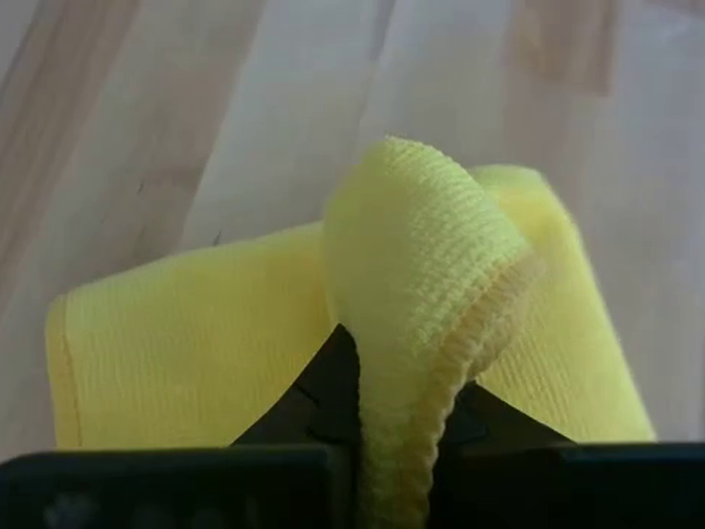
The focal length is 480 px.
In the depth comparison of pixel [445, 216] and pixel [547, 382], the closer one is pixel [445, 216].
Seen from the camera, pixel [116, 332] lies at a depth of 14 centimeters.
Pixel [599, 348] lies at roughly 15 centimeters from the camera.
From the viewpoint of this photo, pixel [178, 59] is 17 centimeters away.
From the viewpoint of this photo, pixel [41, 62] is 16 centimeters away.
